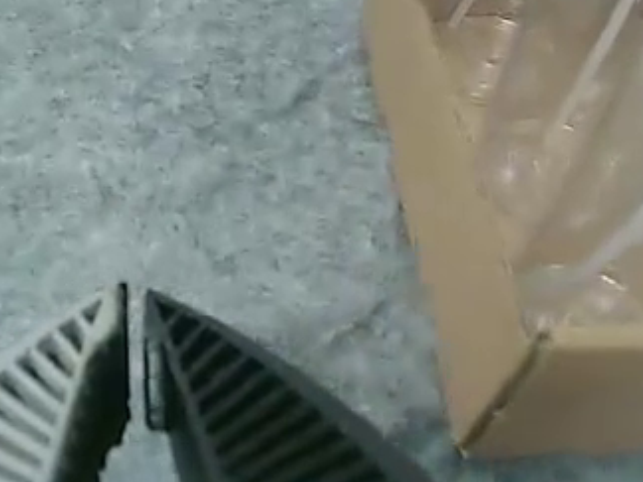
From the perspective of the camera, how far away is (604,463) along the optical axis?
24.8cm

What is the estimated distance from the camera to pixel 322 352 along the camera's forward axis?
0.841 feet

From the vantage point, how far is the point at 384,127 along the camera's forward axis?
12.08 inches

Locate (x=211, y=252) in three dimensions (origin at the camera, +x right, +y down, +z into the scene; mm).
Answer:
(-33, 4, 270)

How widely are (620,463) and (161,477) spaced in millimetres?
118

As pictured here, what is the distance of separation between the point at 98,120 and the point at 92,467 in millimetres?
202

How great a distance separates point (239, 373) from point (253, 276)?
157mm

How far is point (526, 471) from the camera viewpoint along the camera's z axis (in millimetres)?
244

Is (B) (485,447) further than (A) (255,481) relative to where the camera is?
Yes

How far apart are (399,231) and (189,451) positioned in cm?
18.6

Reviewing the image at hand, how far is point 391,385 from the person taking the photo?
0.832 ft

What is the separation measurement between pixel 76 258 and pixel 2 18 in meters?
0.108

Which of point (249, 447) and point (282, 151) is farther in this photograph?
point (282, 151)

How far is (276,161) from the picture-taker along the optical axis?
0.295 meters

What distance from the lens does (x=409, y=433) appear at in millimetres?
248

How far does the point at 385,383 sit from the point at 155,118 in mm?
117

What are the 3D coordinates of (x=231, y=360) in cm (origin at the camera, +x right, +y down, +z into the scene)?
(-1.2, 1.5, 11.7)

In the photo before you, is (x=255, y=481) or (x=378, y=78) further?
(x=378, y=78)

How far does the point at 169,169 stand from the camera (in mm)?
287

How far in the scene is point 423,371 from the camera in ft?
0.844

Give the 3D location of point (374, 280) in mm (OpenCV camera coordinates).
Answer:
(15, 12, 272)
